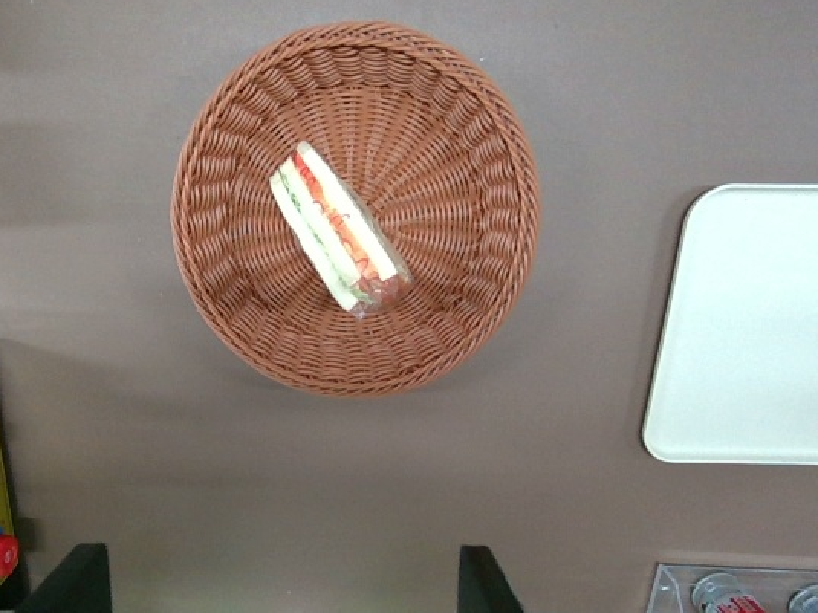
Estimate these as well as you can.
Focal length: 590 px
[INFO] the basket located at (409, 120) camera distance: 0.482 m
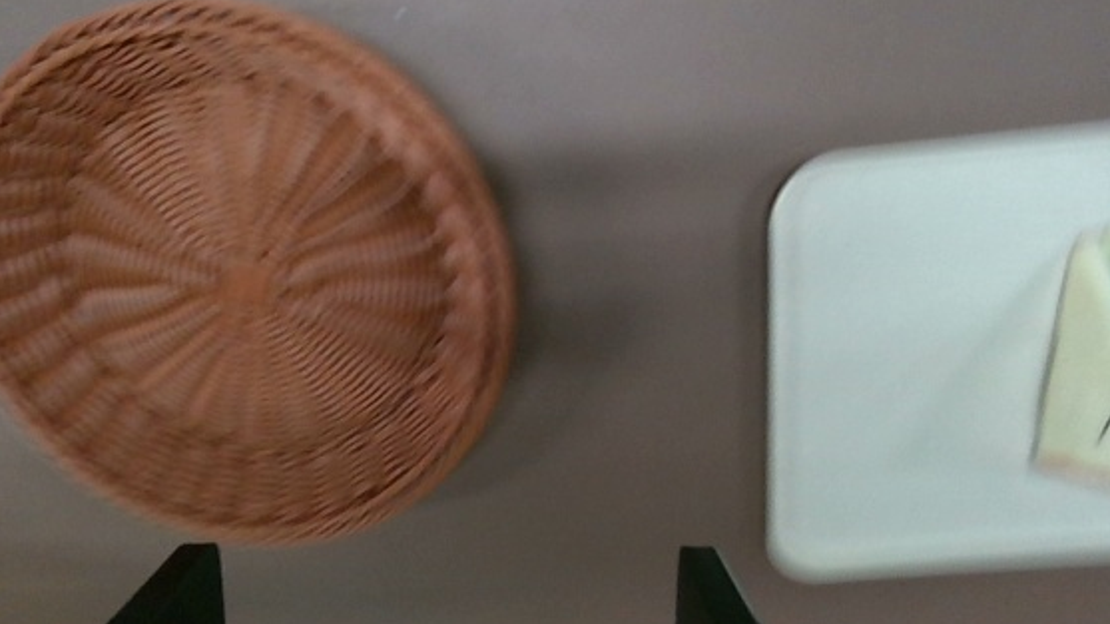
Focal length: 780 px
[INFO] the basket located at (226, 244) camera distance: 0.429 m
